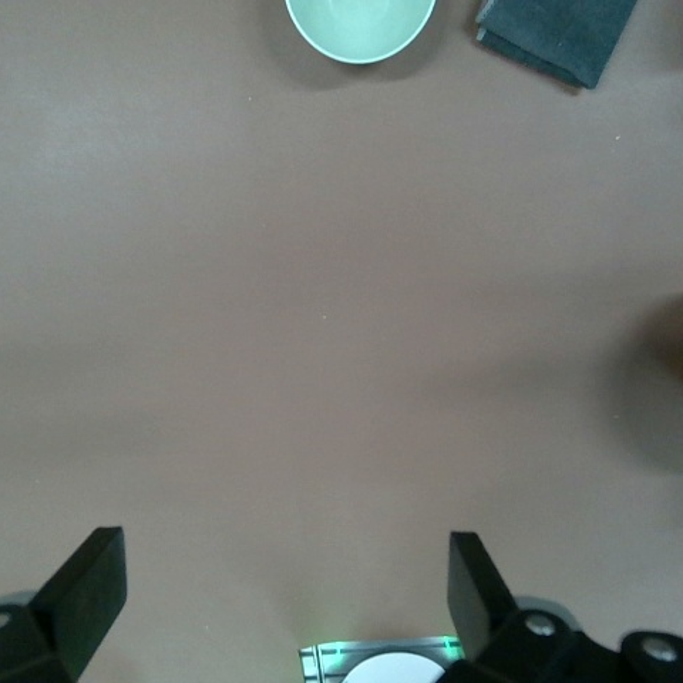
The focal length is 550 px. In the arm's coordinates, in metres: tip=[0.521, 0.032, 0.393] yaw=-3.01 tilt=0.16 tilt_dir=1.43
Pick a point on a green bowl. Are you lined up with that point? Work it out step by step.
Green bowl: at (357, 32)
Spot straight below the gripper: (329, 298)
Offset right in the picture ≈ 0.028 m
Offset up in the picture ≈ 0.233 m
Picture right, in the arm's axes = (cos(yaw), sin(yaw)) = (cos(-3.01), sin(-3.01)) = (-0.991, -0.131)
Picture up, in the arm's axes = (-sin(yaw), cos(yaw)) = (0.131, -0.991)
Move = offset right · picture right + offset up · picture up = 0.028 · (-0.991, -0.131) + 0.233 · (0.131, -0.991) = (0.003, -0.235) m
Goal = tip + move = (0.521, 0.032) + (0.003, -0.235) = (0.524, -0.203) m
Length of the move = √(0.003² + (-0.235)²) = 0.235 m
Lined up (within 0.02 m)? 0.235 ≥ 0.02, so no
